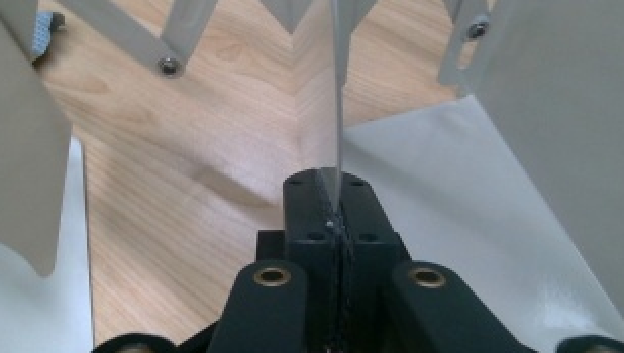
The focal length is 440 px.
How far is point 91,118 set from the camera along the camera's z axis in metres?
0.218

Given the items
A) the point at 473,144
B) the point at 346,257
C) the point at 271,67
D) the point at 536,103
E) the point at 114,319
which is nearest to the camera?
the point at 346,257

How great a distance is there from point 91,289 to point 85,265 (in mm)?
12

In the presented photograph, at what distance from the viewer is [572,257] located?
18.3 centimetres

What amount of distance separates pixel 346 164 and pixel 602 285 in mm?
113

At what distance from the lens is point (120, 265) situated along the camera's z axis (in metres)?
0.177

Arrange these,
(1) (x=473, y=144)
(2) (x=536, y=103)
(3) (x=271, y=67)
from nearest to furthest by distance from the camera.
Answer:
(2) (x=536, y=103) → (1) (x=473, y=144) → (3) (x=271, y=67)

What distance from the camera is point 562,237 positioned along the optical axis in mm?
187

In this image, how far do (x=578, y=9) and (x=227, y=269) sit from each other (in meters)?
0.157

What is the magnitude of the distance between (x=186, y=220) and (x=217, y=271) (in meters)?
0.028

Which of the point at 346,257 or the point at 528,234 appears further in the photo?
the point at 528,234

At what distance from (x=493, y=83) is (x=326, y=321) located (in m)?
0.166

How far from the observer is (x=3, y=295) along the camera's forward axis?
0.557 feet

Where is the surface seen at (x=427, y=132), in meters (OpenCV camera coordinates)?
(0.054, -0.021, 0.213)

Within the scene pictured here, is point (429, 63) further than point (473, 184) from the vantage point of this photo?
Yes

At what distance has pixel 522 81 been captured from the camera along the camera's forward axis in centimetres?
19.2

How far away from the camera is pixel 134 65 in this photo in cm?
23.7

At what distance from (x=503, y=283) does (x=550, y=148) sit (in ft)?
0.193

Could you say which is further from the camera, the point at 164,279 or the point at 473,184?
the point at 473,184

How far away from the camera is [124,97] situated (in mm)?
225

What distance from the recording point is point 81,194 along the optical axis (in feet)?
0.639

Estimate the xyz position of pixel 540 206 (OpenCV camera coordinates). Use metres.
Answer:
(0.098, 0.013, 0.194)

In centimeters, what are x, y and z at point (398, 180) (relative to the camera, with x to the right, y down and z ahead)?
(3.8, 0.2, 20.0)
